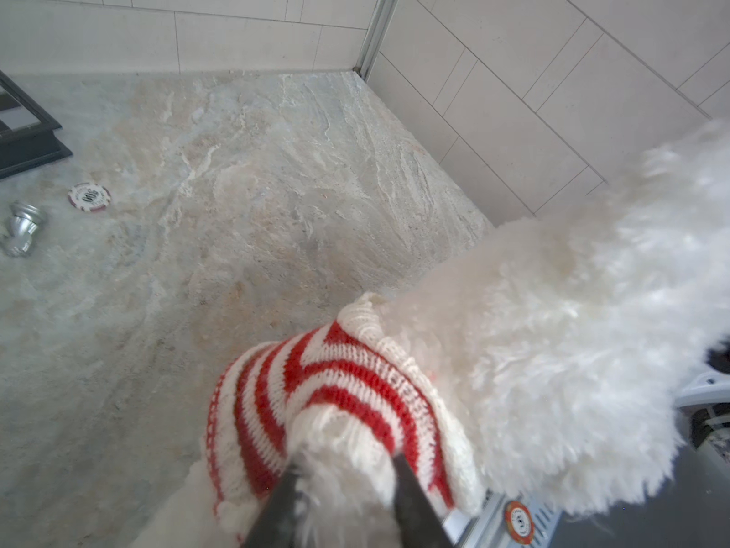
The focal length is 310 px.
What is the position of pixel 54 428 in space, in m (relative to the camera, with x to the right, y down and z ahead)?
(-0.266, 0.123, 0.237)

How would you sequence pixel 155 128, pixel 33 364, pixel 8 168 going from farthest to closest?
1. pixel 155 128
2. pixel 8 168
3. pixel 33 364

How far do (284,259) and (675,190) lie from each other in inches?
15.19

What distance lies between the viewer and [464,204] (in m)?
0.686

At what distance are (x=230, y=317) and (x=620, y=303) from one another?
348 mm

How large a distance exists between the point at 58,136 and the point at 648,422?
598mm

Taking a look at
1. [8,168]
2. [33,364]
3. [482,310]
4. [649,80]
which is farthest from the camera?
[649,80]

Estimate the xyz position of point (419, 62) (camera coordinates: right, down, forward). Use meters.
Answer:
(0.125, -0.458, 0.753)

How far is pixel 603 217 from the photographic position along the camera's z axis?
10.6 cm

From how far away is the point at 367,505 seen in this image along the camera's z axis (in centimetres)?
6.9

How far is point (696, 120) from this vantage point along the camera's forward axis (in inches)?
20.07

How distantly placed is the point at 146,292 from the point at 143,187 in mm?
149

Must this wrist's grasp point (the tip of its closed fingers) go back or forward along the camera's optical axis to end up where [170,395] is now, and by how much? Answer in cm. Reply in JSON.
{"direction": "forward", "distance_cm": 19.5}

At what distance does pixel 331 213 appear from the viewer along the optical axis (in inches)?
19.93

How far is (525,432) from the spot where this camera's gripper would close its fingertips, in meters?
0.062

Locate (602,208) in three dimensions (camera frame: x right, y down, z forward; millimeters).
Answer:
(79, -20, 109)

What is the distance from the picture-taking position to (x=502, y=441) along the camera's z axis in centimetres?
10.3

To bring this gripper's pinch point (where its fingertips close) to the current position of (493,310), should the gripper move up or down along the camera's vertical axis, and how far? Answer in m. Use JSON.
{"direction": "up", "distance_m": 0.044}

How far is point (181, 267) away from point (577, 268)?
0.384m

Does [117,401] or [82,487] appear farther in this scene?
[117,401]

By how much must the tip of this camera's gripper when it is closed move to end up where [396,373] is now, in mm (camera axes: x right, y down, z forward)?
(17, -26, 6)

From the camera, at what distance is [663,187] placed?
0.098 metres

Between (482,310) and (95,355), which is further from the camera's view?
(95,355)

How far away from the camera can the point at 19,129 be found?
0.323 m

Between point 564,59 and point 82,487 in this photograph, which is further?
point 564,59

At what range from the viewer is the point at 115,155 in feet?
1.306

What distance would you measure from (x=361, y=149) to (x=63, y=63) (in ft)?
1.579
